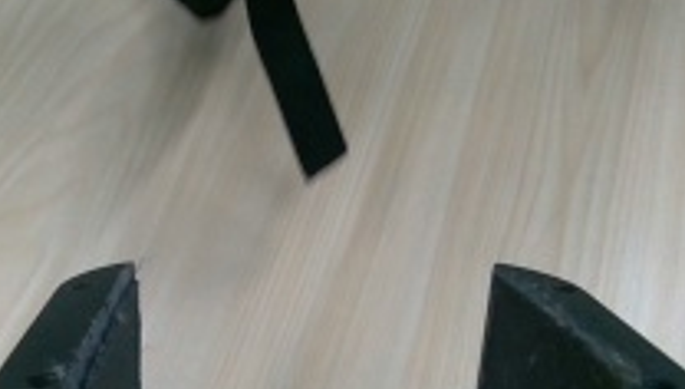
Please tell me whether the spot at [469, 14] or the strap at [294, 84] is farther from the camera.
The spot at [469, 14].
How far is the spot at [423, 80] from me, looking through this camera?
Approximately 293 millimeters.
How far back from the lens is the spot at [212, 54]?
Approximately 294 millimeters.
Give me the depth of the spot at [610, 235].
Approximately 254 millimeters.
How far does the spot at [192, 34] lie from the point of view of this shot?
Approximately 301 millimeters.
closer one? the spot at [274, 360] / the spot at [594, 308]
The spot at [594, 308].
